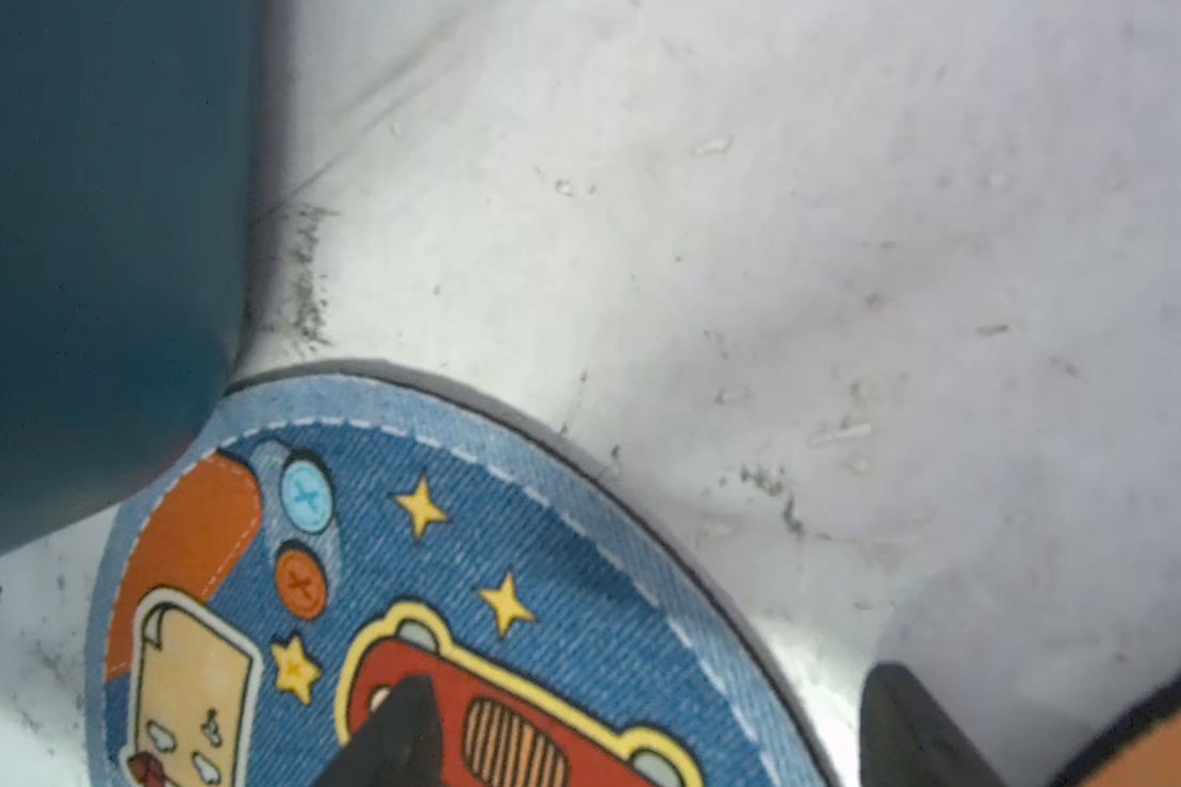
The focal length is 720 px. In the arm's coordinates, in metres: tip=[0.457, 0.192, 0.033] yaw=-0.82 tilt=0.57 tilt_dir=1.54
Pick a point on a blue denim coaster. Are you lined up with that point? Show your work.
Blue denim coaster: pixel (574, 676)
Spot straight below the gripper: (687, 661)
Error right in the image ≈ -0.019 m
Error up in the image ≈ -0.007 m
Image right, in the arm's axes = (cos(yaw), sin(yaw)) = (cos(-0.82), sin(-0.82)) = (0.682, -0.731)
Image up, in the arm's axes = (-sin(yaw), cos(yaw)) = (0.731, 0.682)
Move = error right × image right + error up × image up = -0.019 × (0.682, -0.731) + (-0.007) × (0.731, 0.682) = (-0.018, 0.009) m
Goal = tip + move = (0.457, 0.192) + (-0.018, 0.009) = (0.439, 0.201) m
Distance to move = √((-0.018)² + 0.009²) = 0.02012 m
Lined up (within 0.02 m)? 0.02012 ≥ 0.02, so no
